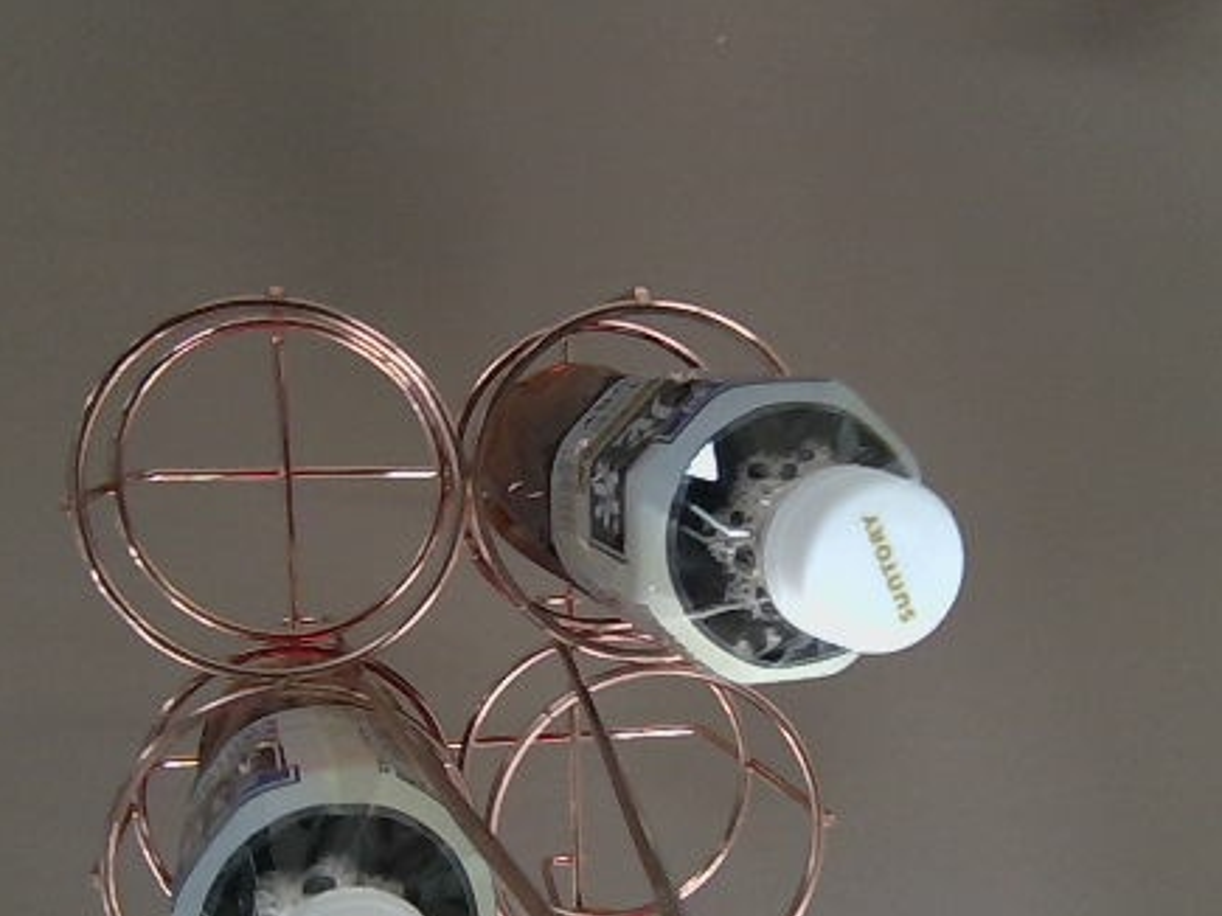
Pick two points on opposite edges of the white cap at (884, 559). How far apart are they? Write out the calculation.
Actual size ≈ 3.7 cm
Opposite edges: (762, 559), (962, 559)
Apparent size = 962 − 762 = 200 px
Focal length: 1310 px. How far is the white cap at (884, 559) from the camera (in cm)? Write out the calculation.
Depth = focal length × actual size ÷ apparent size = 1310 × 3.7 ÷ 200 = 24.2 cm
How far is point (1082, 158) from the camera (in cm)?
56.7
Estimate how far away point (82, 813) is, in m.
0.52
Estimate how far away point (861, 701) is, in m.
0.58
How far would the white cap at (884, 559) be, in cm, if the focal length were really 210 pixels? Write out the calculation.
Depth = focal length × actual size ÷ apparent size = 210 × 3.7 ÷ 200 = 3.9 cm
